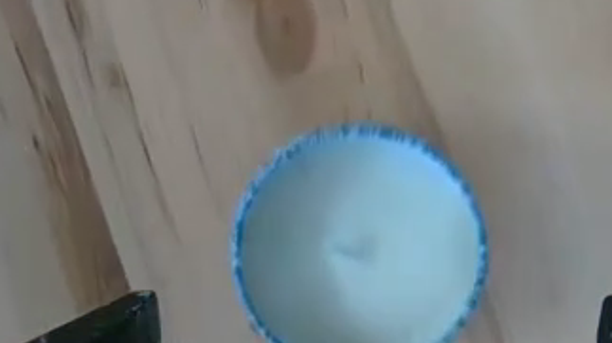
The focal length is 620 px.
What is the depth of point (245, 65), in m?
0.174
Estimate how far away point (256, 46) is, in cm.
17.3
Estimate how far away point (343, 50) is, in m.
0.174
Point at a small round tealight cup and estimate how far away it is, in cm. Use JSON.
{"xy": [357, 241], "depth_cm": 14.9}
